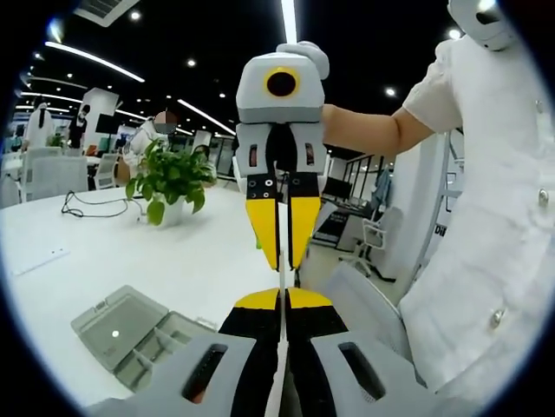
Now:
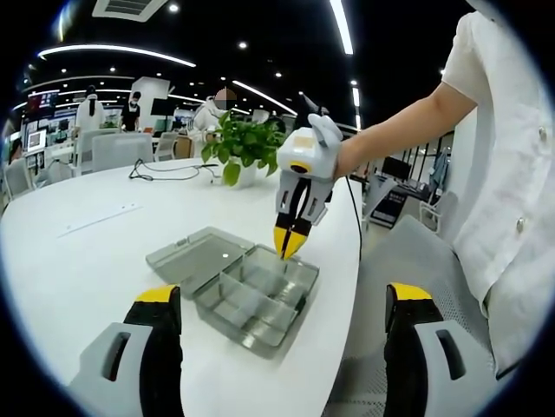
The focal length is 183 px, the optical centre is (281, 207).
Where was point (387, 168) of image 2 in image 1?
[328, 189]
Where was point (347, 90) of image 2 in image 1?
hidden
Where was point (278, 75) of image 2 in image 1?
[222, 95]
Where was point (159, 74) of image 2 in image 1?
[109, 86]
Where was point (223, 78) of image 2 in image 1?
[169, 96]
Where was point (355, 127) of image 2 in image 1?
hidden
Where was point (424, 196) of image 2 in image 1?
[367, 213]
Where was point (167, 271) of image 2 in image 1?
[92, 337]
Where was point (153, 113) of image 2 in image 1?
[97, 130]
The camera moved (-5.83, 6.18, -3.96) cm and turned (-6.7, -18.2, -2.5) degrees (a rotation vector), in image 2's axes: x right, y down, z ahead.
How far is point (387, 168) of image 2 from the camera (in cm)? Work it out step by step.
Match in image 1: (328, 189)
Lens distortion: too large to triangulate
Depth ≈ 298.5 cm
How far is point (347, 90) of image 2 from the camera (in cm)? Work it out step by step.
Match in image 1: hidden, so can't triangulate
Depth ≈ 382.4 cm
